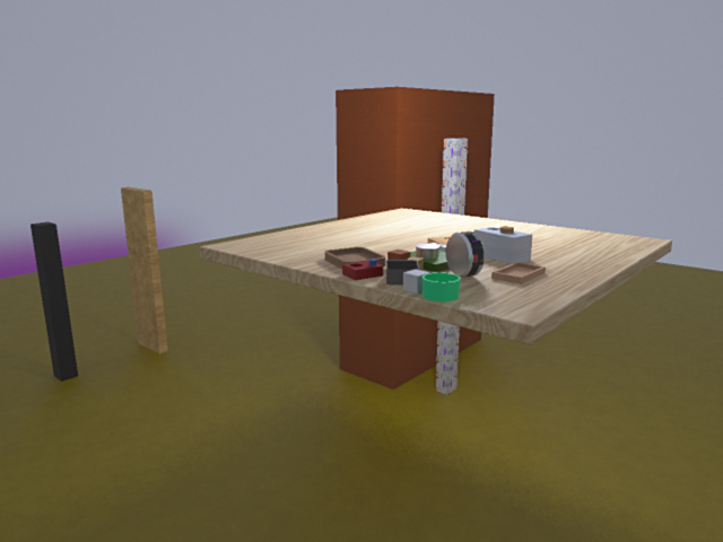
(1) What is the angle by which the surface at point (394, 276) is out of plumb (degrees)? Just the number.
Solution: 1
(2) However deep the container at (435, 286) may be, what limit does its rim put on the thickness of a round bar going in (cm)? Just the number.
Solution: 5.8
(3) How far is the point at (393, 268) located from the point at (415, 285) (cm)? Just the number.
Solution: 12.7
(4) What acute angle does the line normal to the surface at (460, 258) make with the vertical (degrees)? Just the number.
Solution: 90
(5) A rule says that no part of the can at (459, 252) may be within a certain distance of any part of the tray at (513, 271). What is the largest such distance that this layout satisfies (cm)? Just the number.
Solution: 2.0
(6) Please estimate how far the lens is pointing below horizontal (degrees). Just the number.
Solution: 15
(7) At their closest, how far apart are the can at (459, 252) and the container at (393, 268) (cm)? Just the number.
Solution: 6.0
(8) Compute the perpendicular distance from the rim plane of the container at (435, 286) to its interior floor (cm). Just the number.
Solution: 2.8
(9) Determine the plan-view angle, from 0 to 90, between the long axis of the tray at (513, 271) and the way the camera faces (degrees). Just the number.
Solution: 42
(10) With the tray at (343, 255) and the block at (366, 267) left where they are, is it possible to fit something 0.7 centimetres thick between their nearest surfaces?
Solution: Yes
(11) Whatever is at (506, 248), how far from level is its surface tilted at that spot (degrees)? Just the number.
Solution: 89
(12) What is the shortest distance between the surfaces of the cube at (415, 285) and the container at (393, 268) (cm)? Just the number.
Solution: 1.0
